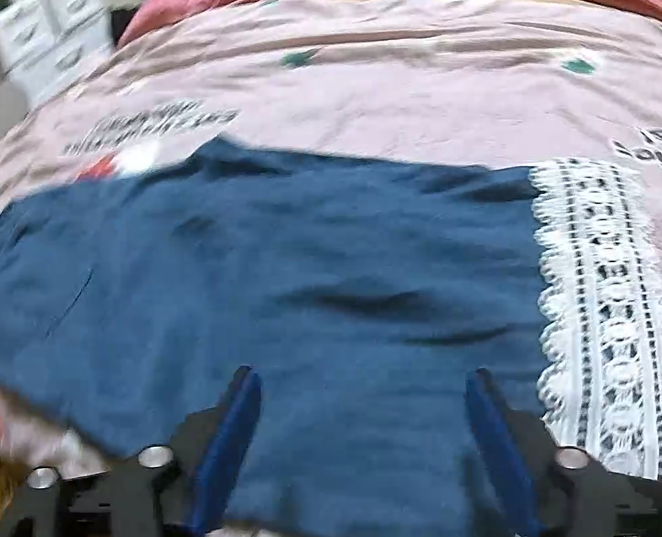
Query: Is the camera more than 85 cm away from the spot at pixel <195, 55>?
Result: no
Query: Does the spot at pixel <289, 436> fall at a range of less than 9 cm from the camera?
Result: no
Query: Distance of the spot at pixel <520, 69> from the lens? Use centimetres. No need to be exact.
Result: 33 cm
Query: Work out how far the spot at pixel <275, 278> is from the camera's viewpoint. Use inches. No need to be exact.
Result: 8 in
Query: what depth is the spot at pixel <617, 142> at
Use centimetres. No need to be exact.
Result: 23 cm
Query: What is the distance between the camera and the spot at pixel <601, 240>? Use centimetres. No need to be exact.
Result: 17 cm
